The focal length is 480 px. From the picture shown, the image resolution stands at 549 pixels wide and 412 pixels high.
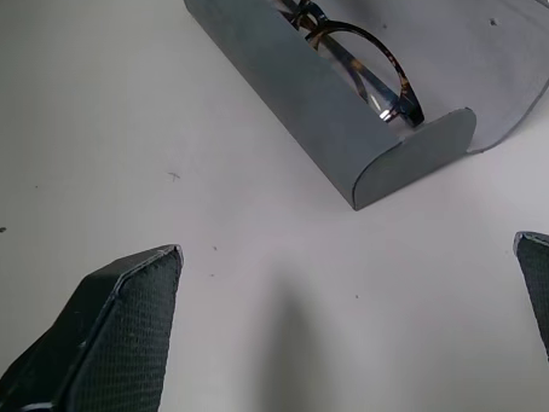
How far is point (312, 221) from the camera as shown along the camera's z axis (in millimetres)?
175

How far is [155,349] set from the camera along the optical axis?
8.4 centimetres

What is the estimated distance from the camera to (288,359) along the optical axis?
0.464 ft

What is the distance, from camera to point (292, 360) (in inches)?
5.56

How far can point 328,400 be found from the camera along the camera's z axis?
0.134 m

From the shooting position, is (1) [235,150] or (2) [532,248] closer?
(2) [532,248]

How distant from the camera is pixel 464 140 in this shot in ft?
0.621

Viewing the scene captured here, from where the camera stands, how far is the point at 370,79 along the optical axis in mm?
205

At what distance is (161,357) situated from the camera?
0.086m

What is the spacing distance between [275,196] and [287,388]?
0.240ft

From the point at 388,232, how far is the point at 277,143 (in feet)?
0.202

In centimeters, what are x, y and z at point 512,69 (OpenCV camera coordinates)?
(10.3, -6.0, 20.4)

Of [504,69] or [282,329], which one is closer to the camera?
[282,329]

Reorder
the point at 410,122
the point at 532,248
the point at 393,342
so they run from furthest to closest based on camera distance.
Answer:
the point at 410,122 → the point at 393,342 → the point at 532,248

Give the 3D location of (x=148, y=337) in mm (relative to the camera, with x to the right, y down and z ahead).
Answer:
(-21, 22, 81)

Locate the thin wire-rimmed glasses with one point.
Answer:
(333,38)

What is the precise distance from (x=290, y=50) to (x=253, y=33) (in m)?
0.023
